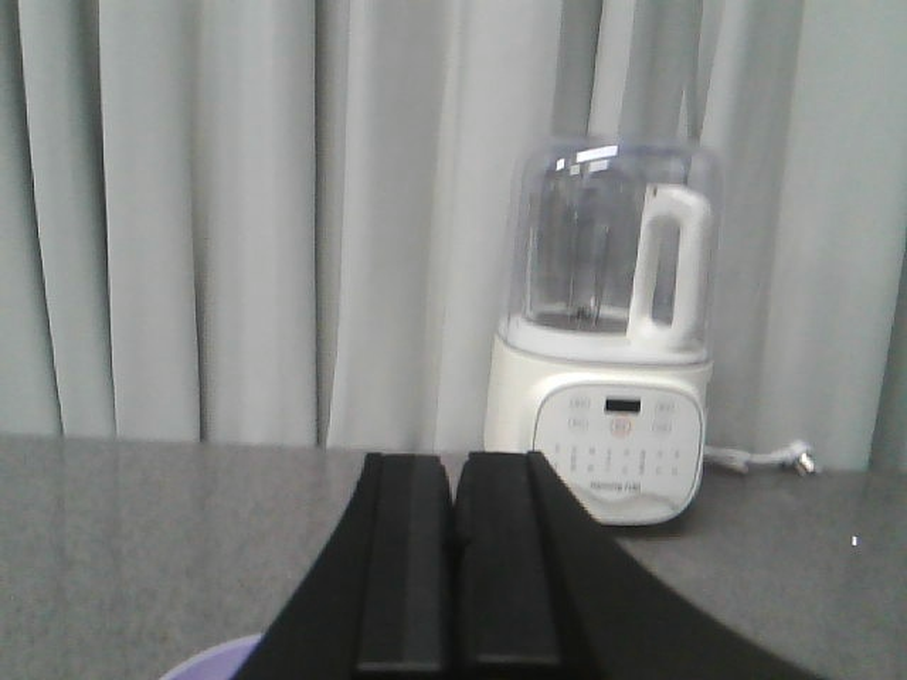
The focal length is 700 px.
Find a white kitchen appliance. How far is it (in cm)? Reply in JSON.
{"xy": [603, 361], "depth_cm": 61.0}
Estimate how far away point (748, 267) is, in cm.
80.2
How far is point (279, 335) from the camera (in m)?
0.782
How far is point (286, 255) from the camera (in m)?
0.764
